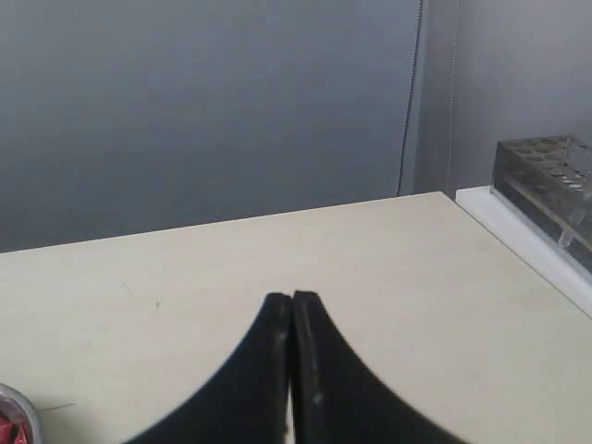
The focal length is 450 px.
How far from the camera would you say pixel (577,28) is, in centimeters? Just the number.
66.0

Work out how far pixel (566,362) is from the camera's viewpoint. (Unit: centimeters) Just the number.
42.5

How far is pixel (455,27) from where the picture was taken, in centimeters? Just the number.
87.2

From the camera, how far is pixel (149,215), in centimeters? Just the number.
86.4

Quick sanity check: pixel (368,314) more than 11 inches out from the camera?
Yes

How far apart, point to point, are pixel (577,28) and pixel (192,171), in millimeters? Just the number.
657

